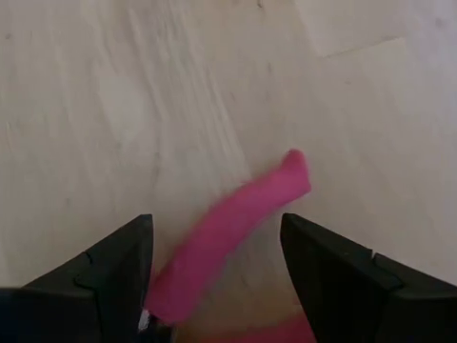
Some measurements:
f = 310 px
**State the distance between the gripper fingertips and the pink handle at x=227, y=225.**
Approximately 0.4 centimeters

